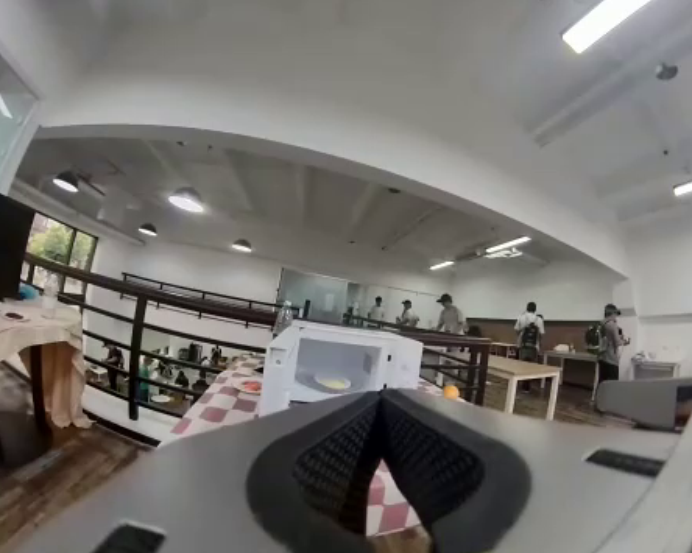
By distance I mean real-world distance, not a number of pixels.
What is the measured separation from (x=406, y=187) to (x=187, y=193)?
9.003 ft

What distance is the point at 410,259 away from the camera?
16.012 ft

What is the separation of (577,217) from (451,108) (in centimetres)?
204.2

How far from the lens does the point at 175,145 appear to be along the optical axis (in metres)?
2.699

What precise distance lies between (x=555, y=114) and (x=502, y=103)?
1.968ft

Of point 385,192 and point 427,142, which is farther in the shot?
point 385,192

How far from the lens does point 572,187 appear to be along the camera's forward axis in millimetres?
2057

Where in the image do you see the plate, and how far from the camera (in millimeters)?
(334, 383), 739 millimeters

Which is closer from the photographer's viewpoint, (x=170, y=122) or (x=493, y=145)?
(x=170, y=122)

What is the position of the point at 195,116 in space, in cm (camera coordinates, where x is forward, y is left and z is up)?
(140.7, 114.0, 118.2)

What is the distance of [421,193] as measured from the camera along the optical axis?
181.2 cm

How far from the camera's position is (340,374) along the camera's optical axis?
770mm

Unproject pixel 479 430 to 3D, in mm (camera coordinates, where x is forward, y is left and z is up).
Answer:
(60, -42, -50)

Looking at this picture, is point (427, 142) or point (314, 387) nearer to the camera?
point (314, 387)

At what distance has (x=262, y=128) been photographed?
149.6 cm

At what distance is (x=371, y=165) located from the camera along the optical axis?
5.337ft

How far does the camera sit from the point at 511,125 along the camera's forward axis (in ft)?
6.144

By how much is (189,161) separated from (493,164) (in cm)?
400.3
